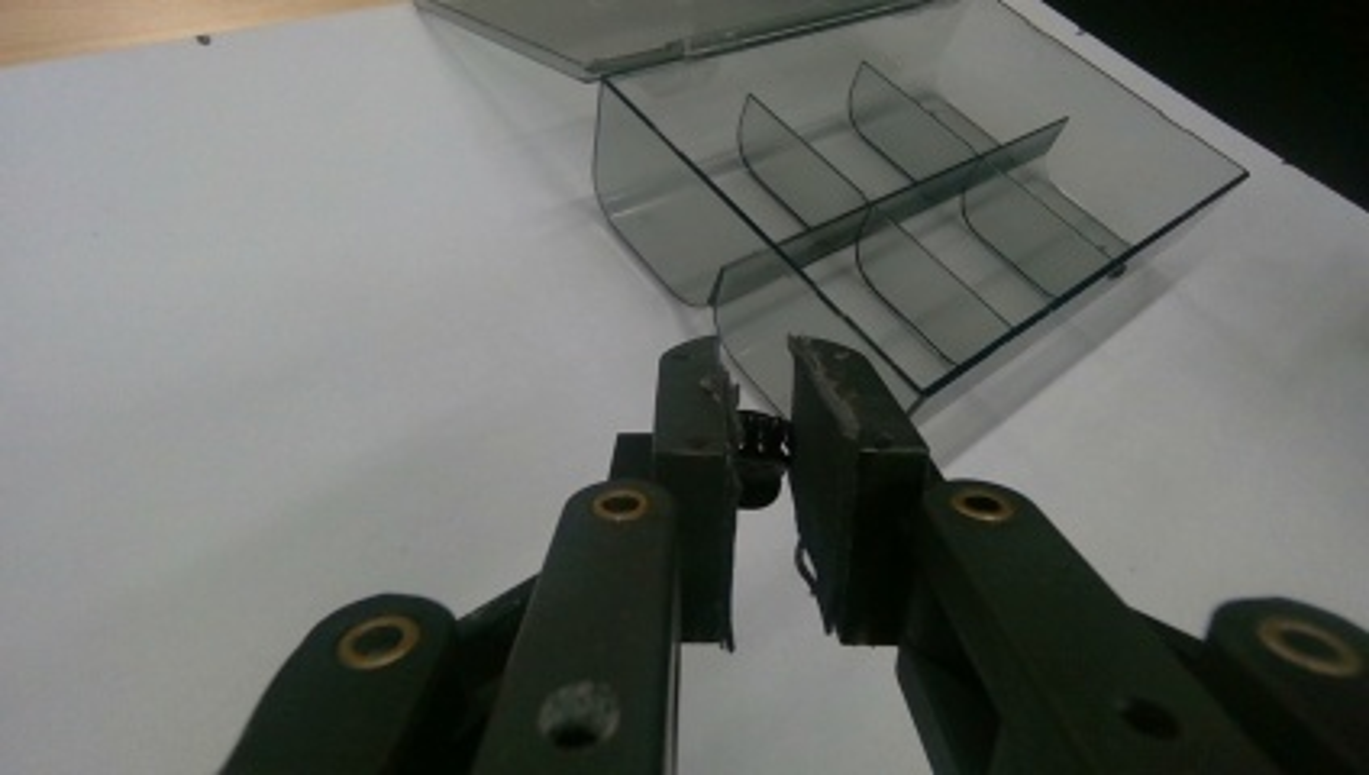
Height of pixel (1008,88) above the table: 2.3cm
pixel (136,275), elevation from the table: 0.0cm
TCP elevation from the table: 6.7cm
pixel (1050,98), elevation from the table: 2.9cm
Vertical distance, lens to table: 15.5cm
